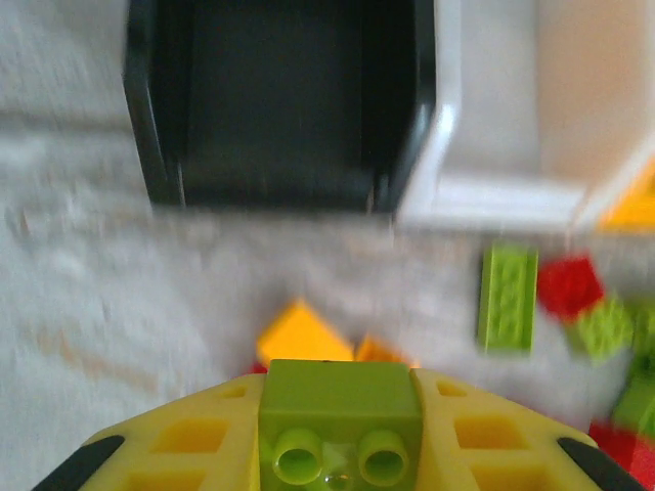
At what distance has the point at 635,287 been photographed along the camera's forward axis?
274mm

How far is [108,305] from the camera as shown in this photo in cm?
20.8

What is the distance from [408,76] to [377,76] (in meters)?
0.048

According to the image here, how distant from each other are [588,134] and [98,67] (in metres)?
0.284

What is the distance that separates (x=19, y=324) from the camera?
0.199 metres

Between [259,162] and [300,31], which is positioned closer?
[259,162]

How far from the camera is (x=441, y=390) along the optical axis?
8.0cm

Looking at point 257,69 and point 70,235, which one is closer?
point 70,235

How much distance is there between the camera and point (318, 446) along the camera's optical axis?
0.068 meters

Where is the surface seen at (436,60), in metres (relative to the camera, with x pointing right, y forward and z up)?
(0.044, 0.170, 0.079)

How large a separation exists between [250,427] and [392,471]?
0.026 metres

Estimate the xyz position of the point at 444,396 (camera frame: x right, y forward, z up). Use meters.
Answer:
(0.022, 0.077, -0.029)

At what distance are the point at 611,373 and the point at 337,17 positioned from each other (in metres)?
0.290

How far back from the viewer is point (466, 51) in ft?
0.847

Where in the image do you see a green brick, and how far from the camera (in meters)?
(340, 402), 0.069 meters

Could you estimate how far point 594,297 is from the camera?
241 millimetres

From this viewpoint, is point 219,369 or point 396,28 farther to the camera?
point 219,369

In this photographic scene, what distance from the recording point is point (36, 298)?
7.94 inches
